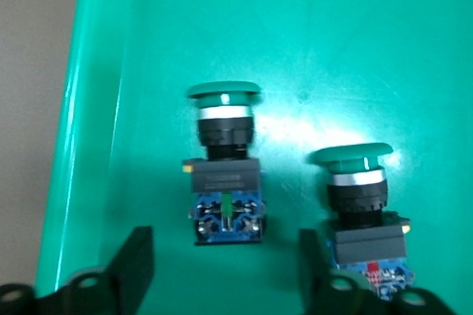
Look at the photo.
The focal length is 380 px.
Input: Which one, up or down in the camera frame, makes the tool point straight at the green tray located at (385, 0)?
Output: up
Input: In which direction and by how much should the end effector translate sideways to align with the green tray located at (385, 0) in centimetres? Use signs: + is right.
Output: +8.9
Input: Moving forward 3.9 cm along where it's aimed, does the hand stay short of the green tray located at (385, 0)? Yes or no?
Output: Yes.
